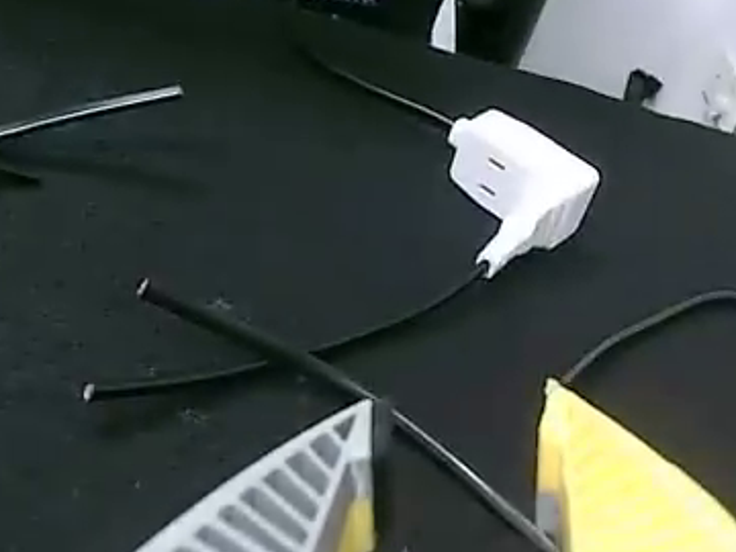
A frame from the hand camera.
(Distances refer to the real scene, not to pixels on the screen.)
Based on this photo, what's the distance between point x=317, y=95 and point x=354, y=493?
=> ~252 millimetres.
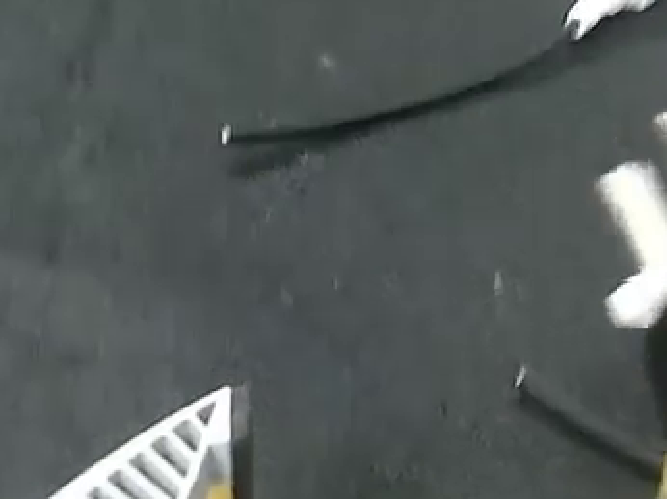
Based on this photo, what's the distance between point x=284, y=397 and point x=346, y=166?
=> ~73 millimetres.
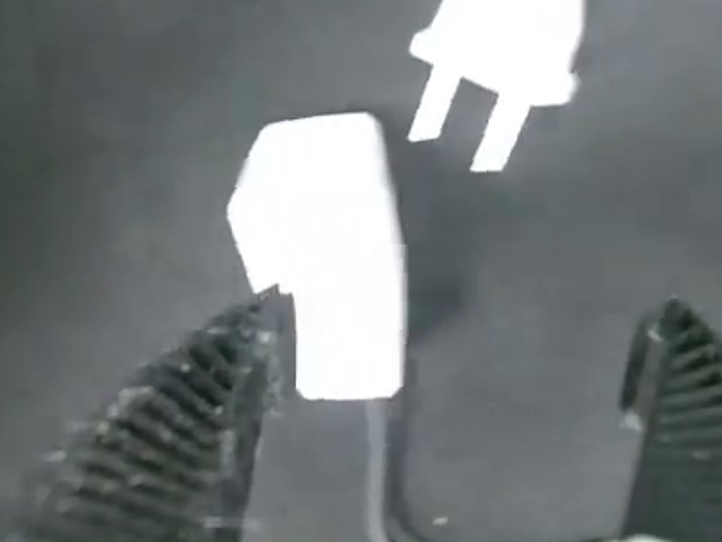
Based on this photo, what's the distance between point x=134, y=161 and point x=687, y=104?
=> ~107 millimetres.
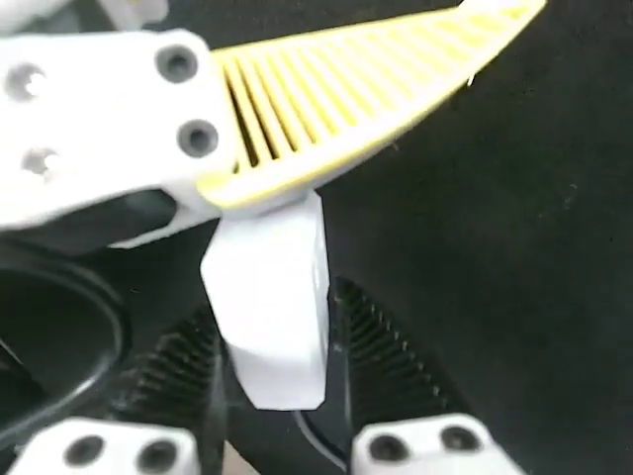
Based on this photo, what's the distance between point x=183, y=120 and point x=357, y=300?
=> ~67 millimetres.
